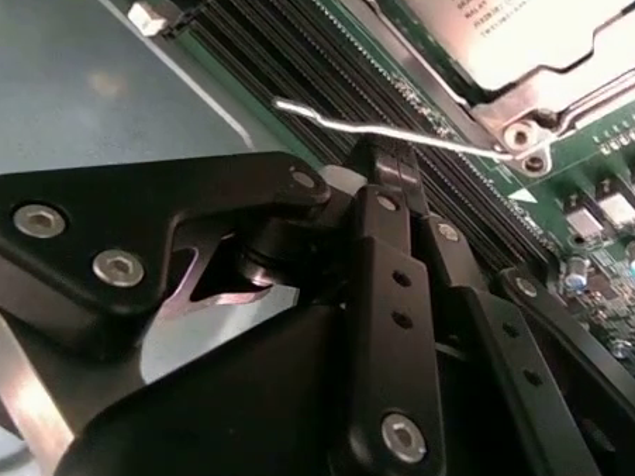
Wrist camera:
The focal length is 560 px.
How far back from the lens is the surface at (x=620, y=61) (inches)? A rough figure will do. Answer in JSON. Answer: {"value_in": 5}
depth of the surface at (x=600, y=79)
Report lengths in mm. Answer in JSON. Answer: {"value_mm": 129}
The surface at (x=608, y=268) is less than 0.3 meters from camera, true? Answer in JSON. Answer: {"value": true}
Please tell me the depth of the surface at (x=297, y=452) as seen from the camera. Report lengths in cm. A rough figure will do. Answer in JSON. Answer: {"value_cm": 7}
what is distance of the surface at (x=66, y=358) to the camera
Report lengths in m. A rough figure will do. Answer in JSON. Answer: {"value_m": 0.07}
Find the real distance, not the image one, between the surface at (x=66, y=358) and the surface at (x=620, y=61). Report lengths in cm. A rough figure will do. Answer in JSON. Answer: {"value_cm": 13}
